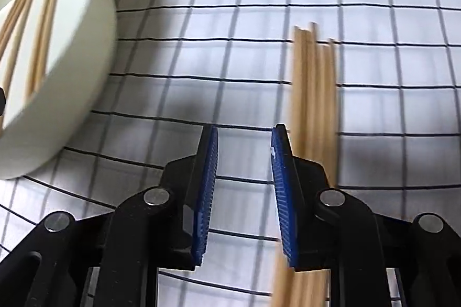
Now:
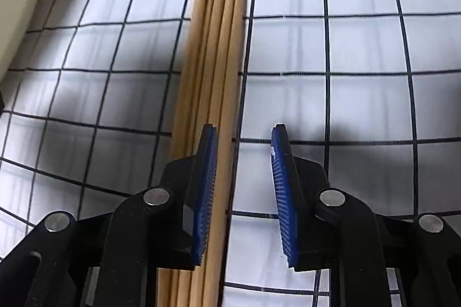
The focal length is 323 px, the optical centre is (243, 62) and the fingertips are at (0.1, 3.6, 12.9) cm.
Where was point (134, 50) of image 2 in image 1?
[234, 106]
